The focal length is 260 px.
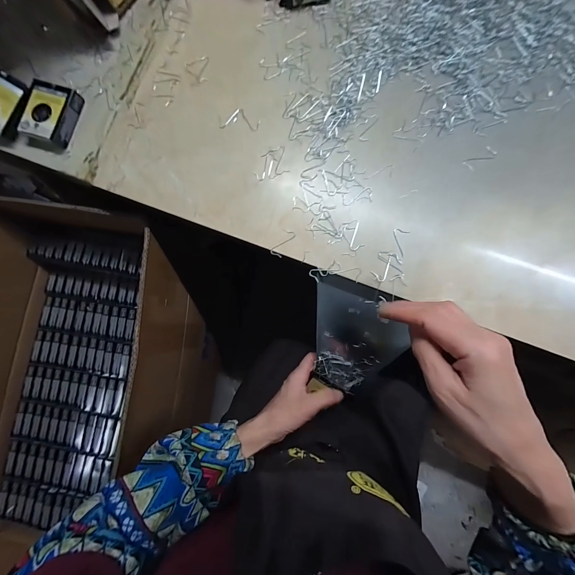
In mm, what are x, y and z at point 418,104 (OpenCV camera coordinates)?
(154, -215, 308)

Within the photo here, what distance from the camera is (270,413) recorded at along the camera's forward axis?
32.7 centimetres

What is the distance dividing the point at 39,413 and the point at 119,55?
666 mm

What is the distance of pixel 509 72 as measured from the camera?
0.302 meters

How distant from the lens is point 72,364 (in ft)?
1.805

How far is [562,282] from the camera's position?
27.0 cm

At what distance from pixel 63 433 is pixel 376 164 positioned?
743mm

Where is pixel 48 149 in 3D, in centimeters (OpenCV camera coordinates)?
(-31.0, -17.8, 33.9)

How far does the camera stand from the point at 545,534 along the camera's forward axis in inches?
7.38

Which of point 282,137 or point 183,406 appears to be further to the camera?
point 183,406

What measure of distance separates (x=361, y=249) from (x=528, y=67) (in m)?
0.287

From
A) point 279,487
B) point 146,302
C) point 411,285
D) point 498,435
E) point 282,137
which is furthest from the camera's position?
point 146,302

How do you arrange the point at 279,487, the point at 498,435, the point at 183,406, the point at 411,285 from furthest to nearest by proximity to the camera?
the point at 183,406
the point at 411,285
the point at 279,487
the point at 498,435

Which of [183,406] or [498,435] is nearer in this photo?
[498,435]

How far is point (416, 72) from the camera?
31.2 cm

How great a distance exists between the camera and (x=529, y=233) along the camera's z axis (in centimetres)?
28.6

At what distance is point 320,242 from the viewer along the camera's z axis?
0.985 feet

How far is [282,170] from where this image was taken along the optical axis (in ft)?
1.033

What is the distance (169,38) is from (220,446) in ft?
1.720

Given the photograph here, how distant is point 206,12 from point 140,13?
91mm

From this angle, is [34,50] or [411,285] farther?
[34,50]

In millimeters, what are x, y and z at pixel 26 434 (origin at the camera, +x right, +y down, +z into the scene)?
(-528, 296, 530)

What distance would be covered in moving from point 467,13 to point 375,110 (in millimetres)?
162
